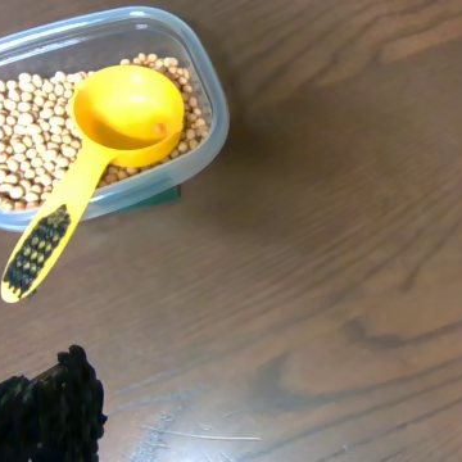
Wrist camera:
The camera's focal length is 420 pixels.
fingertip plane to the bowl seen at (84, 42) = 213 mm.
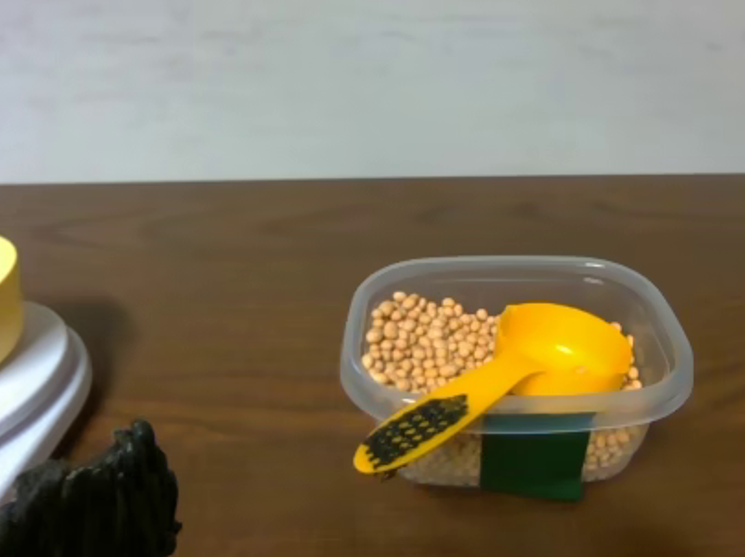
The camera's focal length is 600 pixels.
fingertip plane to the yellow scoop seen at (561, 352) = 158 mm.
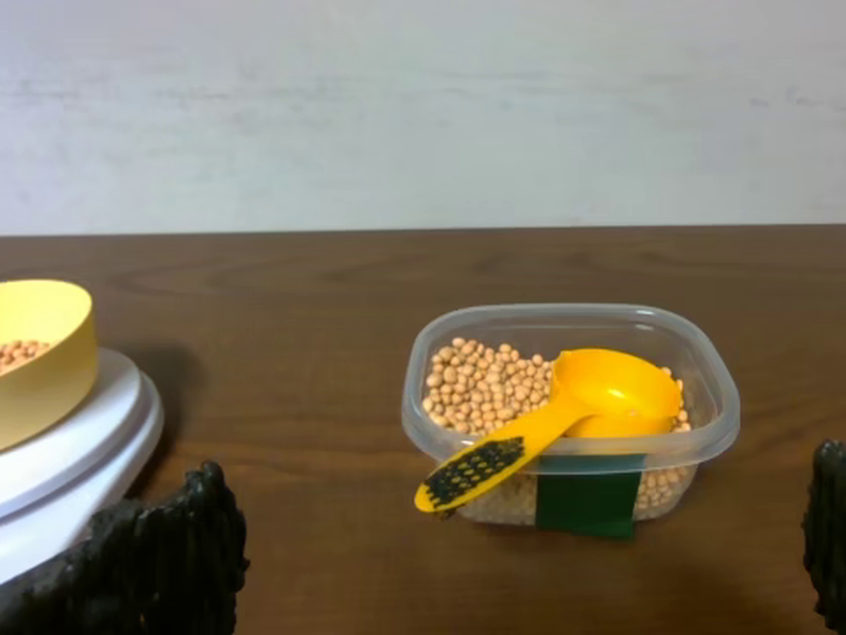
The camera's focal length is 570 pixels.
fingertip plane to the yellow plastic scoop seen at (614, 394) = 160 mm.
